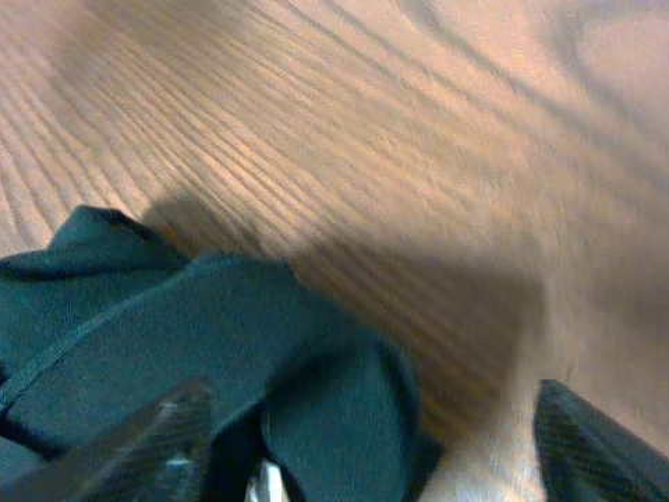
The dark cloth @ (x=101, y=320), left of the hand or right of it? left
What forward advance puts the fingertips level with the dark cloth @ (x=101, y=320), in inches? approx. 2.5 inches
